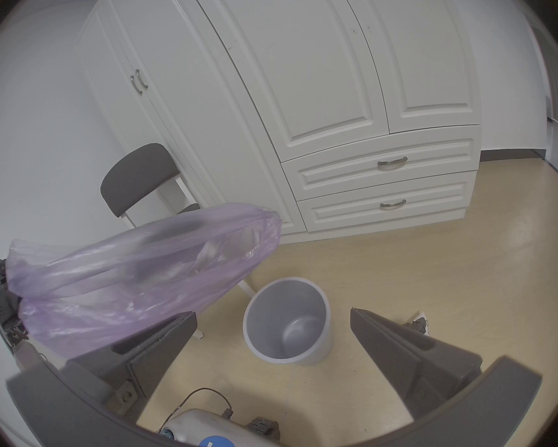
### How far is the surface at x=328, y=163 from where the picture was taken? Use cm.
57.9 cm.

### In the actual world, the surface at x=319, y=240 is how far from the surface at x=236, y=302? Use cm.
52.0 cm.

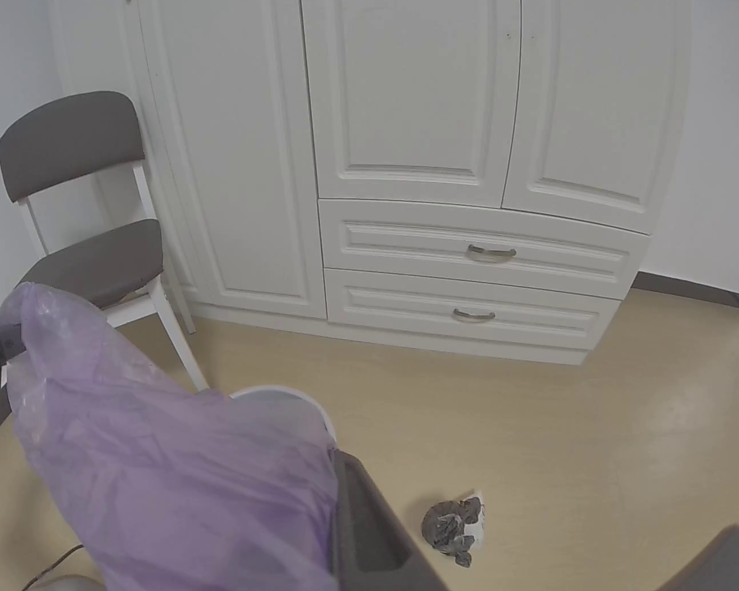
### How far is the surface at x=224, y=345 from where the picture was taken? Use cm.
87.0 cm.

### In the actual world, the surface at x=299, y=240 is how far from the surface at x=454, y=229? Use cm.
36.9 cm.

